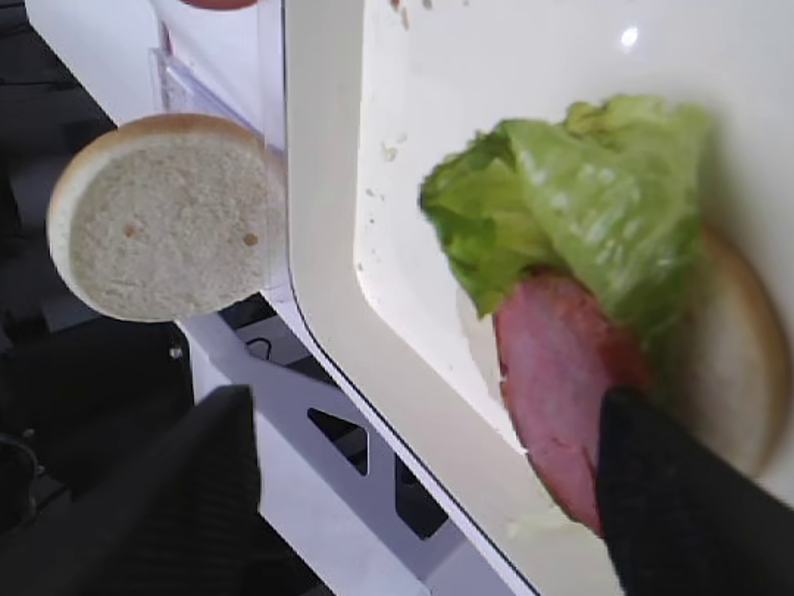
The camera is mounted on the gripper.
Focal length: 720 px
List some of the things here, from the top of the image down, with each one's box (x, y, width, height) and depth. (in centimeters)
- green lettuce leaf: [419, 96, 293, 253]; 13.1 cm
- bread bun: [47, 115, 238, 207]; 27.3 cm
- bread bun: [672, 228, 119, 249]; 14.4 cm

